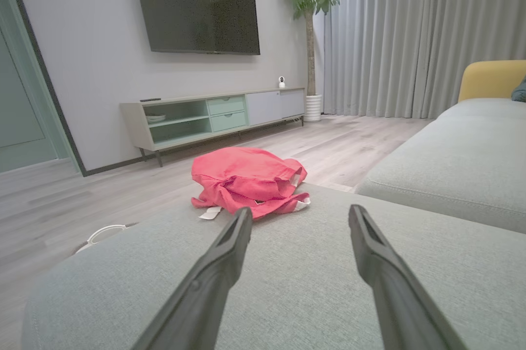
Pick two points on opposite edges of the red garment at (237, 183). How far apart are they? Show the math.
Real span ≈ 19.7 cm
Edges: (198, 183), (300, 183)
Apparent span = 300 - 198 = 102 px
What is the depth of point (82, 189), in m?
1.62
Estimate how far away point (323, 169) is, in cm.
169.3
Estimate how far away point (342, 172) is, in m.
1.62
